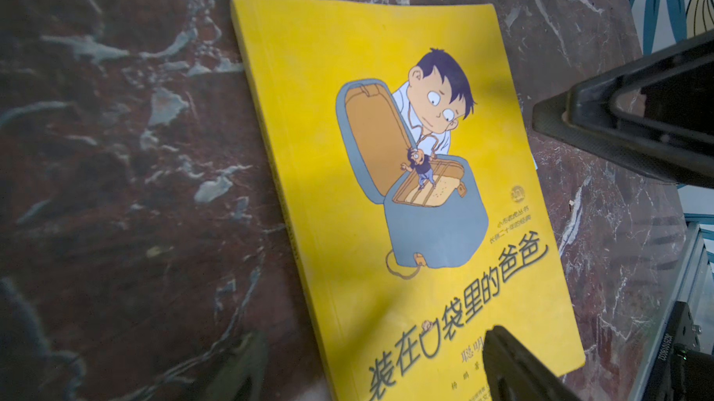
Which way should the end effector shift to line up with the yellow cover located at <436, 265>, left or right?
Right.
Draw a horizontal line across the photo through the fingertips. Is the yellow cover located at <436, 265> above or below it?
The yellow cover located at <436, 265> appears above the fingertips in the photo.
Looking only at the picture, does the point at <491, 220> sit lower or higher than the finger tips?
In the picture, the point at <491, 220> appears higher than the finger tips.
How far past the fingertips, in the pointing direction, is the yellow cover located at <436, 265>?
Something like 0.039 m.
